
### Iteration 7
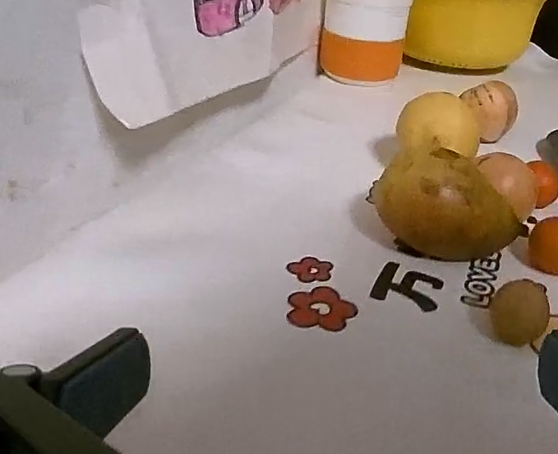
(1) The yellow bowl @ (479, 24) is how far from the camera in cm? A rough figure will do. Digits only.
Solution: 55
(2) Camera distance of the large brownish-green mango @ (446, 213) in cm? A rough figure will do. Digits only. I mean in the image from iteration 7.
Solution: 28

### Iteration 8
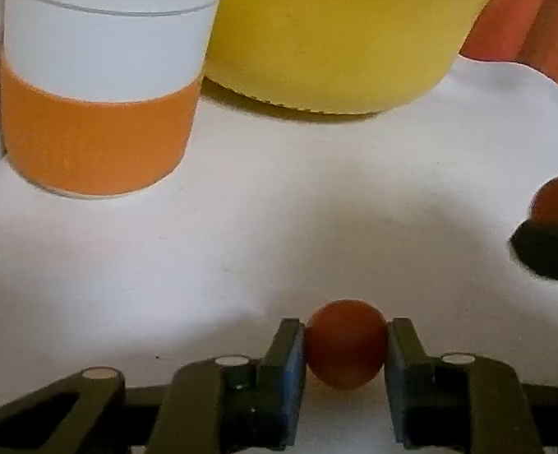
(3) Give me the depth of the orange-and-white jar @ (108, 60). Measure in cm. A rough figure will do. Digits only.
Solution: 18
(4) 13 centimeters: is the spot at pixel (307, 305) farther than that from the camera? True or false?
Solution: true
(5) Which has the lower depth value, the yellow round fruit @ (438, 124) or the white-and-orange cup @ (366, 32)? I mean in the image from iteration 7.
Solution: yellow round fruit

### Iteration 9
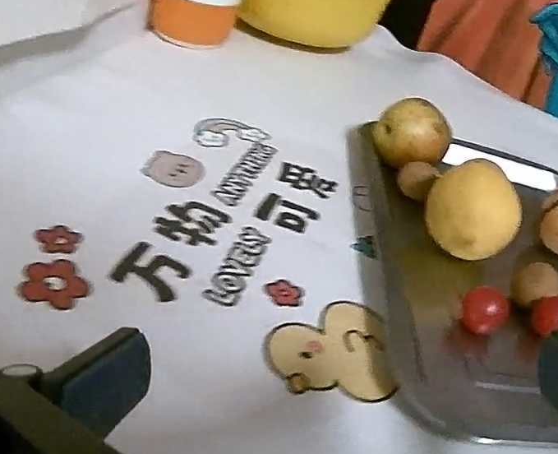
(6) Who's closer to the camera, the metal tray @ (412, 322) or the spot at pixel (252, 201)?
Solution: metal tray @ (412, 322)
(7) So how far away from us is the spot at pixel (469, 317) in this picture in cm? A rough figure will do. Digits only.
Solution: 29
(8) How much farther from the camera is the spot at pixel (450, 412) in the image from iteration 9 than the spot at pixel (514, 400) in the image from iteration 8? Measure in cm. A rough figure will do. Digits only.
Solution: 15
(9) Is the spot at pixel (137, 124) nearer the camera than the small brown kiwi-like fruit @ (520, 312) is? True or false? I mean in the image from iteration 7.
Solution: false
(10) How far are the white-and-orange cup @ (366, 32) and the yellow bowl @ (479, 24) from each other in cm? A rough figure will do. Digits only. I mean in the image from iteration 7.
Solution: 13
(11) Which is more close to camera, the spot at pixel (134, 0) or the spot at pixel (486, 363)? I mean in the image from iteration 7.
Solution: spot at pixel (486, 363)
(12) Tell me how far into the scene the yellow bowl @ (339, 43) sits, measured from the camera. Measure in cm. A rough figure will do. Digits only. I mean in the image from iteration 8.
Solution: 25
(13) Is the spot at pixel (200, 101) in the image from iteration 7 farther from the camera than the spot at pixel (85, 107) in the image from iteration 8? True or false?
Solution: true
